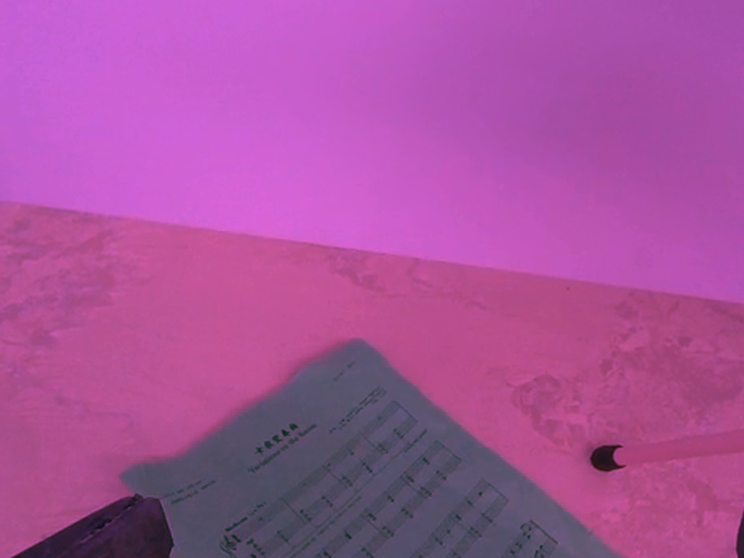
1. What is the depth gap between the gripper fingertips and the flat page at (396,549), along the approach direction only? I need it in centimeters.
~21.6 centimeters
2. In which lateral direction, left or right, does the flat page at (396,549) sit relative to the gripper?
left
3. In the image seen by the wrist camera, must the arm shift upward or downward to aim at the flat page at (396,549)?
down
